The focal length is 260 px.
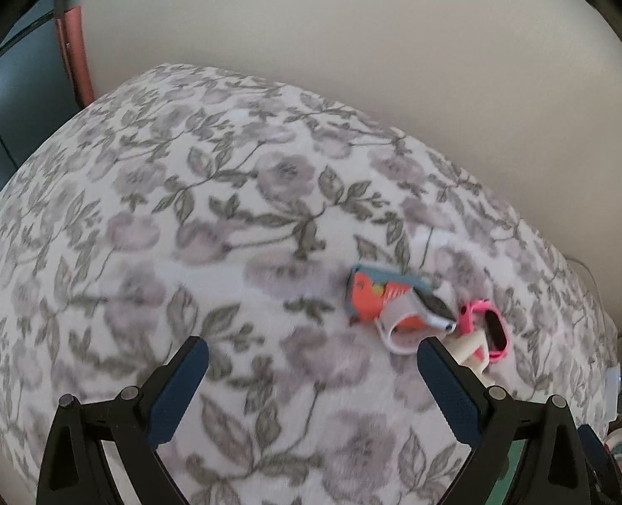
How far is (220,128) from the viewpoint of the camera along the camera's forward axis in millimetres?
289

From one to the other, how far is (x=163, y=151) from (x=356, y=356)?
0.994ft

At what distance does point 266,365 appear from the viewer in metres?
0.165

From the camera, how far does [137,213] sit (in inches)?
8.30

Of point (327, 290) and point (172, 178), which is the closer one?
point (327, 290)

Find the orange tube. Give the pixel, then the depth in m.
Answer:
(375, 299), 0.179 m

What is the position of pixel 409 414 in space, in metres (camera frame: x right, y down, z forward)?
(0.076, 0.123, 0.157)

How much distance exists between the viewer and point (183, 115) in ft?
0.982

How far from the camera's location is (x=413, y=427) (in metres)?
0.152

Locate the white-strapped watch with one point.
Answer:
(415, 320)

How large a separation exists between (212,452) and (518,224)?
44.2 cm

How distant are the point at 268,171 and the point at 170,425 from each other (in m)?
0.240

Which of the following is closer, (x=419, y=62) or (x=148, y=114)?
(x=419, y=62)

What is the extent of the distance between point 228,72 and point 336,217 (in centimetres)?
39.4

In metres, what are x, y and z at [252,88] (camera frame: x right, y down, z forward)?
(-0.095, -0.271, 0.352)

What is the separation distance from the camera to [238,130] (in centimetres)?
28.9

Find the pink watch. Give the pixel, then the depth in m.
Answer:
[490,331], 0.198 m

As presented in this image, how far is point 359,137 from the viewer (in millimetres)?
310

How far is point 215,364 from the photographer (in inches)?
6.27

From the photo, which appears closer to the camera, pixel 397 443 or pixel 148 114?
pixel 397 443
